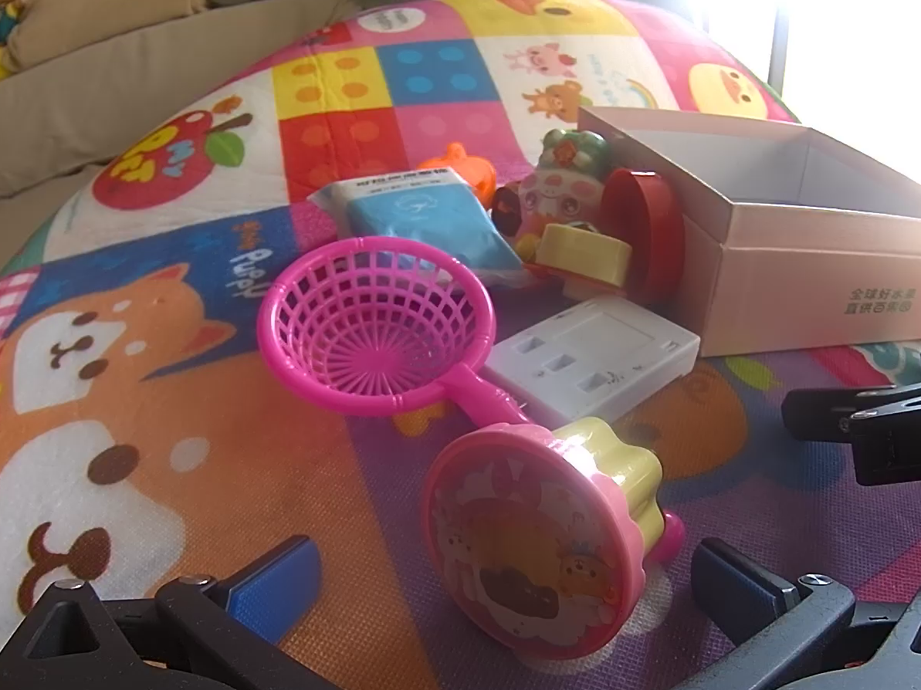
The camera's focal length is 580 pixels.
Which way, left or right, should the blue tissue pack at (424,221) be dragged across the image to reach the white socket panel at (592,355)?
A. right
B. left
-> A.
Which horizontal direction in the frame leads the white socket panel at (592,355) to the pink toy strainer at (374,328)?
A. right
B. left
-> B.
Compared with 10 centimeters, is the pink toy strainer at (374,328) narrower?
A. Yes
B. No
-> A.
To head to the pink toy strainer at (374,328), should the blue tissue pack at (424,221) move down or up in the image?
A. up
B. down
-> B.
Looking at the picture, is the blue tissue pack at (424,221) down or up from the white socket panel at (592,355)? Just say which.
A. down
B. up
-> B.
